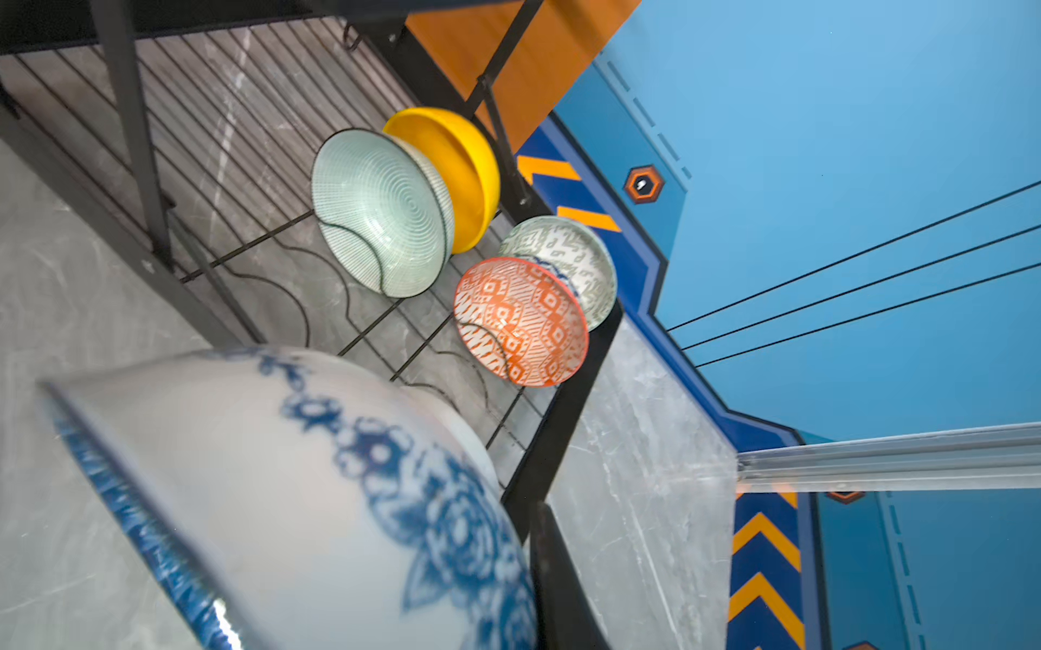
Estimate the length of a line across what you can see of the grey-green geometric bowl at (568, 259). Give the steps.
Actual span ≈ 10.9 cm
Edges: (520, 223), (615, 299)
Span in pixels = √((615 − 520)² + (299 − 223)²) = 122 px
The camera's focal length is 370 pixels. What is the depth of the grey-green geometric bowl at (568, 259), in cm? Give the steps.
Depth = focal length × actual span ÷ span in pixels = 370 × 10.9 ÷ 122 = 33.1 cm
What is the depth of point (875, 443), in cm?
47.8
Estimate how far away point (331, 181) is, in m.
0.269
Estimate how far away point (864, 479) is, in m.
0.481
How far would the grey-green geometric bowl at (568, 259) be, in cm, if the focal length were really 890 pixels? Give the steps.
Depth = focal length × actual span ÷ span in pixels = 890 × 10.9 ÷ 122 = 79.5 cm
